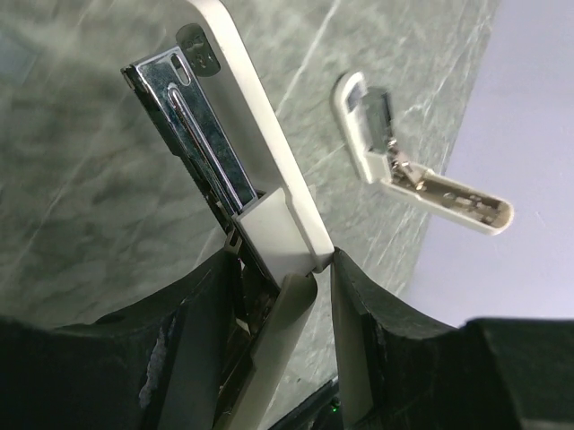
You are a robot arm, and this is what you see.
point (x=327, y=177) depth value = 26.3 cm
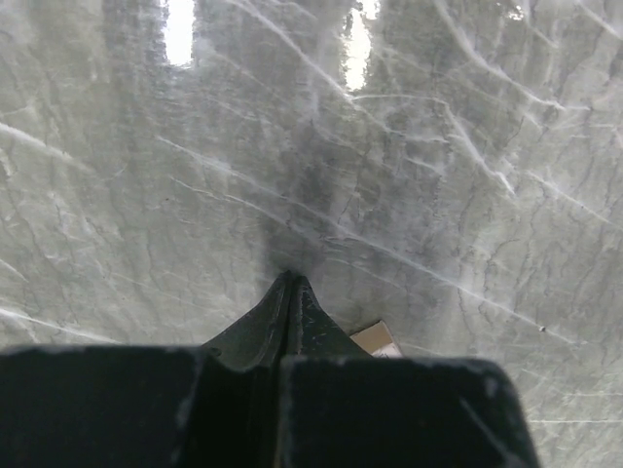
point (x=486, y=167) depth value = 13.0 cm
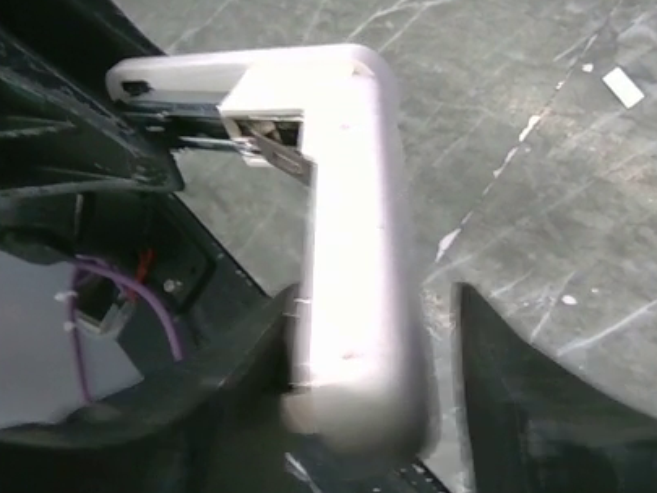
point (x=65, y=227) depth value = 48.5 cm
